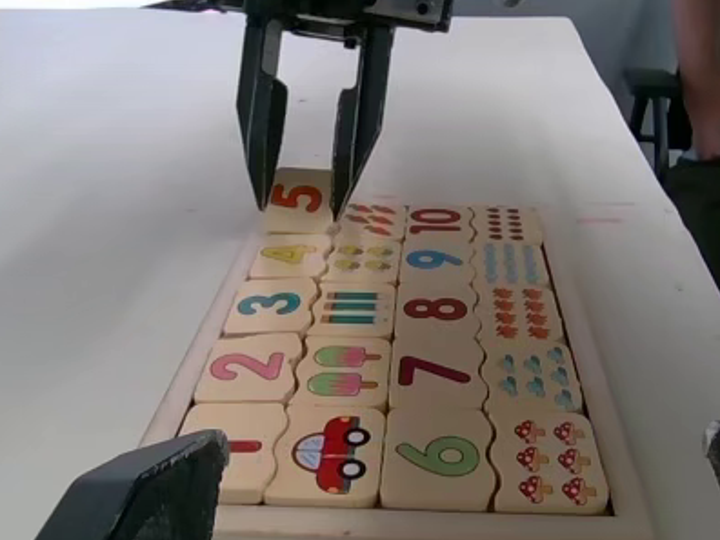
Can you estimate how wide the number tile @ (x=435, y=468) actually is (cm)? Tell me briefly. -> The number tile @ (x=435, y=468) is roughly 2.7 cm across.
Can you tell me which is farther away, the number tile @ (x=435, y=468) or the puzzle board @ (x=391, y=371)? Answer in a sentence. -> Given the number tile @ (x=435, y=468) and the puzzle board @ (x=391, y=371), the farther one from the lens is the puzzle board.
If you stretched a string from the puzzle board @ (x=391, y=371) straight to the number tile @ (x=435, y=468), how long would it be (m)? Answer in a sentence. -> The puzzle board @ (x=391, y=371) and the number tile @ (x=435, y=468) are 0.043 m apart.
